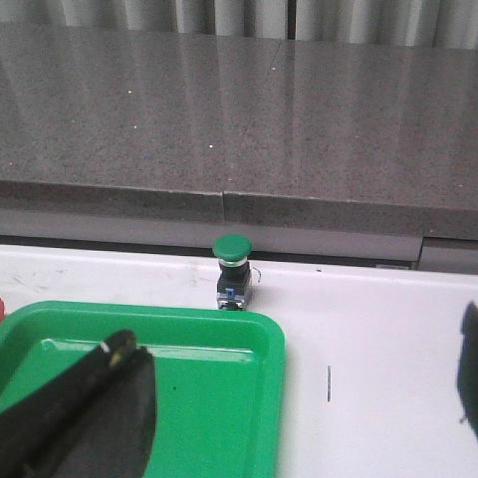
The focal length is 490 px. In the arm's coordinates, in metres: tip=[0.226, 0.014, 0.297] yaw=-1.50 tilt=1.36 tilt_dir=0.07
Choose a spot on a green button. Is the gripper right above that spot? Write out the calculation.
Green button: at (232, 248)
Going straight down, the gripper lands: below the image
Offset right in the image ≈ -0.066 m
Offset up in the image ≈ 0.312 m
Image right, in the arm's axes = (cos(yaw), sin(yaw)) = (cos(-1.50), sin(-1.50)) = (0.071, -0.997)
Image up, in the arm's axes = (-sin(yaw), cos(yaw)) = (0.997, 0.071)
Move = offset right × image right + offset up × image up = -0.066 × (0.071, -0.997) + 0.312 × (0.997, 0.071) = (0.306, 0.088) m
Goal = tip + move = (0.226, 0.014) + (0.306, 0.088) = (0.532, 0.102) m
Length of the move = √(0.306² + 0.088²) = 0.318 m
Lined up (within 0.02 m)? 0.318 ≥ 0.02, so no
